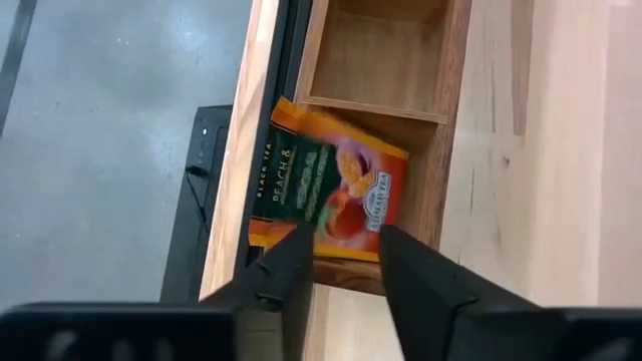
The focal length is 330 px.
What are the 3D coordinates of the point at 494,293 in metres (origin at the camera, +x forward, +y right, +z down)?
(0.063, 0.033, 0.021)

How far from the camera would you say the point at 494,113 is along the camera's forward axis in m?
0.200

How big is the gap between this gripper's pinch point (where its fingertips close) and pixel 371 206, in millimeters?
60

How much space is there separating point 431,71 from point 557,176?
0.098 m

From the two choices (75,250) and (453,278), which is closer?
(453,278)

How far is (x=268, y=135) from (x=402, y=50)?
104 mm

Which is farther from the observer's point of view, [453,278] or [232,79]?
[232,79]

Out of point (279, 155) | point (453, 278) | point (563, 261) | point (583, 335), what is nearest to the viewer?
point (583, 335)

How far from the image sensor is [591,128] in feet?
0.632

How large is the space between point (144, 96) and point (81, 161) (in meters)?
0.314

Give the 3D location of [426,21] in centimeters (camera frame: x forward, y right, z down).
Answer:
(19.0, 6.1, -9.5)

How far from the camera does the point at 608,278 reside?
181mm

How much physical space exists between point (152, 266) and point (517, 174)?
1117mm

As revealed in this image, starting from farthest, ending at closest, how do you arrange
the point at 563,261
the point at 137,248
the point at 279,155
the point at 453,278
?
the point at 137,248 > the point at 563,261 > the point at 279,155 > the point at 453,278

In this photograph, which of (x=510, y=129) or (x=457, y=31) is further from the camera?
(x=510, y=129)

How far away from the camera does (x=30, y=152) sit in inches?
44.77

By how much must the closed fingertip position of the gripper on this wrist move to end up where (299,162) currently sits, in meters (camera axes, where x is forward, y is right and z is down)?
(0.041, -0.021, -0.028)

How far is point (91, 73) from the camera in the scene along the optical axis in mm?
1157

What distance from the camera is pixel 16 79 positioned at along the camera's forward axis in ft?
3.886

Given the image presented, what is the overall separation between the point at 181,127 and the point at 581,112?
111.4 centimetres

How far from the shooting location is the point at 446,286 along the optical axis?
6.5cm

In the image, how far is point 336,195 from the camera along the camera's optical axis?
15.9cm

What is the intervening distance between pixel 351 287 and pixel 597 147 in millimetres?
171

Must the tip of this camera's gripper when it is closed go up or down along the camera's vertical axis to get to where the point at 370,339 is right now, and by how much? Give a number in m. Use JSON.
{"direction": "down", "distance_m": 0.073}

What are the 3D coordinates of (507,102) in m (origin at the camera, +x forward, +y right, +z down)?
(0.200, 0.114, -0.050)

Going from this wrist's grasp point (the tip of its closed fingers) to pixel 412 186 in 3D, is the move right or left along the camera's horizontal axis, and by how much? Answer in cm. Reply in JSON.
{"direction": "right", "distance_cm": 3.6}

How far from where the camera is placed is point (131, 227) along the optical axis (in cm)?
106.7
